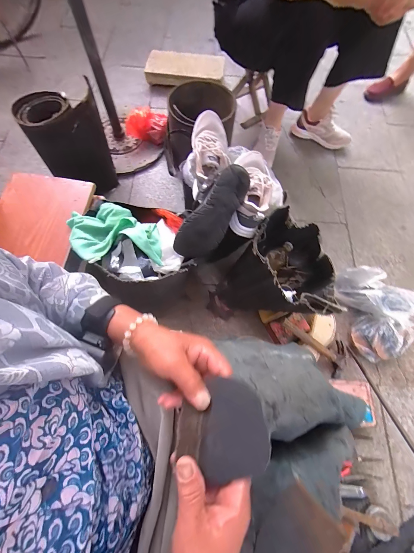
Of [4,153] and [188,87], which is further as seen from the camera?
[4,153]

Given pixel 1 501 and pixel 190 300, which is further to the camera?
pixel 190 300

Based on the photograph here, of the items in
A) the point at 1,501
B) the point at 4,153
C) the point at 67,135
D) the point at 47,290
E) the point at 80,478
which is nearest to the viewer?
the point at 1,501

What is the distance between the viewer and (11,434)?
0.562 ft

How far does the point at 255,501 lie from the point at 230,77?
1.558m

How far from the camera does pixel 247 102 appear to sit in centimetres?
110.0

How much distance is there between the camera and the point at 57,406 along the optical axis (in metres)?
0.208

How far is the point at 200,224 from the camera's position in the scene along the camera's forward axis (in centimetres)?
55.1

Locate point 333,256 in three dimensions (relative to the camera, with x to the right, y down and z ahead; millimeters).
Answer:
(470, -76, 857)

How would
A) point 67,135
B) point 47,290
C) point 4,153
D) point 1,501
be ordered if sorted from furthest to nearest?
point 4,153 > point 67,135 > point 47,290 > point 1,501

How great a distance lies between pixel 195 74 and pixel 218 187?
89.9 cm

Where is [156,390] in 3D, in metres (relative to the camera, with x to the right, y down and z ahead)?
(-0.066, 0.150, 0.309)

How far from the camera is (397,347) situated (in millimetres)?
700

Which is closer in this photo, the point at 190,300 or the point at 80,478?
the point at 80,478

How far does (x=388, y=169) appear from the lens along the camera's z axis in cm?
99.0

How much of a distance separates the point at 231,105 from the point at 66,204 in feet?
2.005

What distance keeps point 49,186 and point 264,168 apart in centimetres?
62.8

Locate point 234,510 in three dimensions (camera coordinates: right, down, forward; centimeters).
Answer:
(2.5, 20.7, 20.8)

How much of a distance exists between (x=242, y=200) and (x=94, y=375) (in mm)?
474

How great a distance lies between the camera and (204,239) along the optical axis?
22.77 inches

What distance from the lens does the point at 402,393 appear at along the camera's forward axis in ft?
2.292

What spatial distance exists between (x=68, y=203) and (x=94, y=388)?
587 millimetres

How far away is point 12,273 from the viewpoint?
254 mm
